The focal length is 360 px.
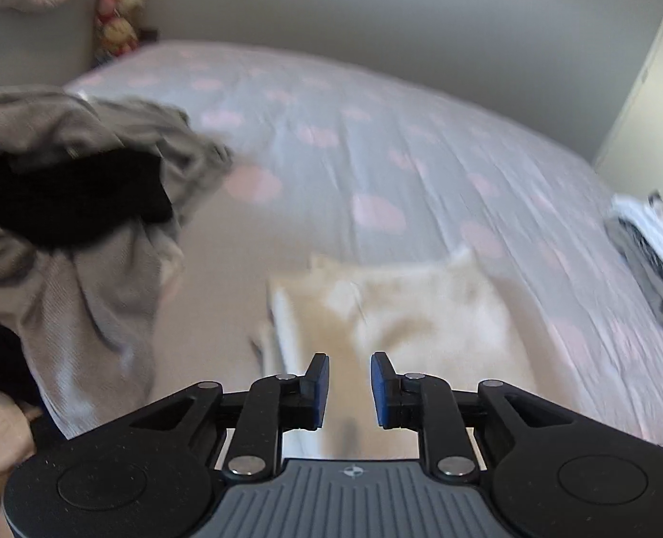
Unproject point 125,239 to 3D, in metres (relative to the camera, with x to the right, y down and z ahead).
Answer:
(-0.150, -0.022, 0.228)

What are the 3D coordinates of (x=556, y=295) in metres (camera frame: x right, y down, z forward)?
(0.302, 0.035, 0.409)

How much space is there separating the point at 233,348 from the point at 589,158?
110.09 inches

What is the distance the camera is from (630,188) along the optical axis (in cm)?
169.3

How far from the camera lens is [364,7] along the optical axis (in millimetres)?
1493

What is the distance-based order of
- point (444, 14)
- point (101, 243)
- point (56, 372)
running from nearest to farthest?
point (56, 372)
point (101, 243)
point (444, 14)

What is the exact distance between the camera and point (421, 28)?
1556 millimetres

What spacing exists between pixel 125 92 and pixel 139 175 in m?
0.451

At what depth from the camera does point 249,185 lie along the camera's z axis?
39.4cm

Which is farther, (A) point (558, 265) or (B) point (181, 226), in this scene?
(A) point (558, 265)

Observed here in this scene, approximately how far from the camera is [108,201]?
8.90 inches

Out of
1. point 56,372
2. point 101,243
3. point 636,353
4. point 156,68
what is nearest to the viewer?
point 56,372

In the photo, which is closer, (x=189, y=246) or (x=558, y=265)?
(x=189, y=246)

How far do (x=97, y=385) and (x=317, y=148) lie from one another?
1.403 feet

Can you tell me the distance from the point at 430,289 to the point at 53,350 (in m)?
0.310

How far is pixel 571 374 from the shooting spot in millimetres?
309

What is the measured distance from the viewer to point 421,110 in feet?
2.740

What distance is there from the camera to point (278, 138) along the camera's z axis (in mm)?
493

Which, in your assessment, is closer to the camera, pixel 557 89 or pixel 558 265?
pixel 558 265

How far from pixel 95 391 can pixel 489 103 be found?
7.381 feet

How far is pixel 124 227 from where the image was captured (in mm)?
231

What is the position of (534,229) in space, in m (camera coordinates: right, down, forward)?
(0.336, -0.067, 0.521)

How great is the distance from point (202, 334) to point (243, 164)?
248 mm
